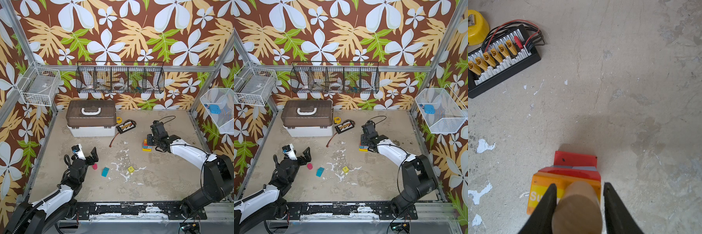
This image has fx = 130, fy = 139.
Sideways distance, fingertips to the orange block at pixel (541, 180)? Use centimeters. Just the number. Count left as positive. +3.0
